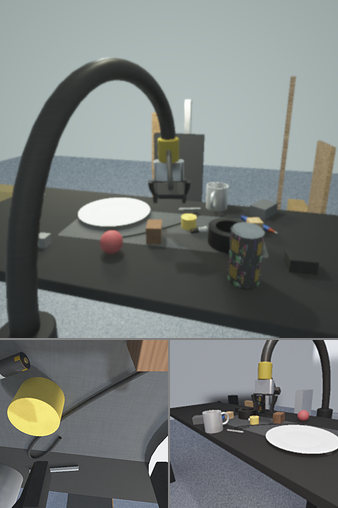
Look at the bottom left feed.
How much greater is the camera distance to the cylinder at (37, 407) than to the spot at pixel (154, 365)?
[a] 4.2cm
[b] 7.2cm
[a]
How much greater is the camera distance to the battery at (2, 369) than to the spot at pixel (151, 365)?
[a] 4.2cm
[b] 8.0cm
[a]
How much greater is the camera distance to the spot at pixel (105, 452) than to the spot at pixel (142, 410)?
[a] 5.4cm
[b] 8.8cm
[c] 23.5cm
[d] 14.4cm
[a]
